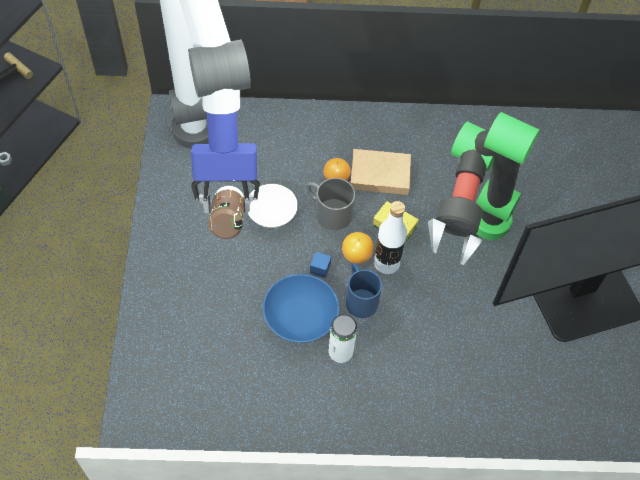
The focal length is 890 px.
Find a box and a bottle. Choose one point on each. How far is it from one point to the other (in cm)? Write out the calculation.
Box: pixel (381, 171), depth ≈ 214.7 cm
Bottle: pixel (391, 240), depth ≈ 191.3 cm
Offset in the image plane ≈ 16.6 cm
Depth offset = 214.7 - 191.3 = 23.4 cm
Straight-line distance = √(offset in the image plane² + depth offset²) = √(16.6² + 23.4²) = 28.7 cm
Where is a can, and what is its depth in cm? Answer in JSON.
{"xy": [342, 338], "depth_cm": 180.7}
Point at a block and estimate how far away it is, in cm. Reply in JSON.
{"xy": [320, 264], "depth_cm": 199.8}
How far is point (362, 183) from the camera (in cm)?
212.7
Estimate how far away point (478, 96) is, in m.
2.349
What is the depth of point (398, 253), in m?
1.964
